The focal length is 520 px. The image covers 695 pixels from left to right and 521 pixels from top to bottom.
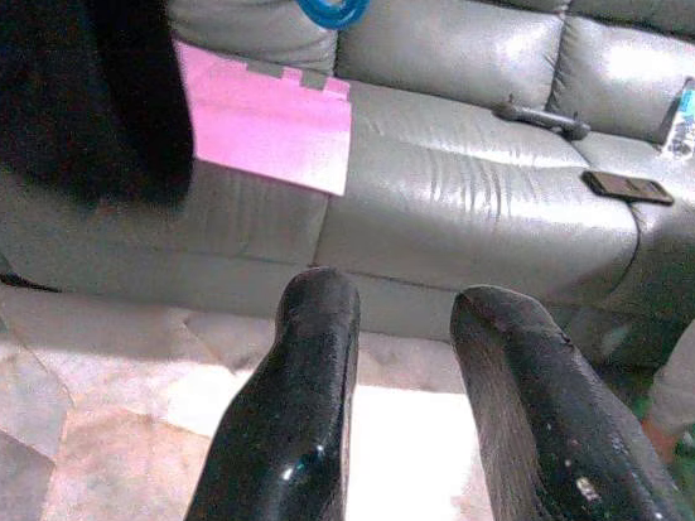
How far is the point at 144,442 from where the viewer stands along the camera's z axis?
2.728ft

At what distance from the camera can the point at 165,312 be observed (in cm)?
102.8

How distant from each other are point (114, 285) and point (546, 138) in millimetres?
944

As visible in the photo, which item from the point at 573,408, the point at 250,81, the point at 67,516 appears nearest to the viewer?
the point at 573,408

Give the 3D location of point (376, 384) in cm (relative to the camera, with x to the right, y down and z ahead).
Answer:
(5.4, 23.1, 94.9)

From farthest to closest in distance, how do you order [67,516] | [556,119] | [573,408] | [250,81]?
1. [556,119]
2. [250,81]
3. [67,516]
4. [573,408]

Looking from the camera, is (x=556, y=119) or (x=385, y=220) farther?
(x=556, y=119)

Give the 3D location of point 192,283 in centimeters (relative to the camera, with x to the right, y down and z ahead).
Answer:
(-27.0, 4.0, 90.5)

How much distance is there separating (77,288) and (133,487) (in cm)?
35.6

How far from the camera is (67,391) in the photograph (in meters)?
0.871

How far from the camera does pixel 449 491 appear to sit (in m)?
0.824

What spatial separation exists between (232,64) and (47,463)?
2.450 ft

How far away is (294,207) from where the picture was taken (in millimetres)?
782

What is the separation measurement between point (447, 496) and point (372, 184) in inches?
20.41

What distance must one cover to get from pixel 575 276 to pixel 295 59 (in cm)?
73.3

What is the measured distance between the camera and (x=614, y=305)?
94.8 centimetres

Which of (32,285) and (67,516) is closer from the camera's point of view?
(67,516)

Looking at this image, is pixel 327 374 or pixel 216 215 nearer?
pixel 327 374

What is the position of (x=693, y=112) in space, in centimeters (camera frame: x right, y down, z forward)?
(86.6, -37.0, 123.9)

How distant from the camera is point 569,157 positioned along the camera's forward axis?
3.567ft

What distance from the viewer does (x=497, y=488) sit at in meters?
0.071

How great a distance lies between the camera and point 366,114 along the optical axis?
1035 mm

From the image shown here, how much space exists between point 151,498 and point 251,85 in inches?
27.61
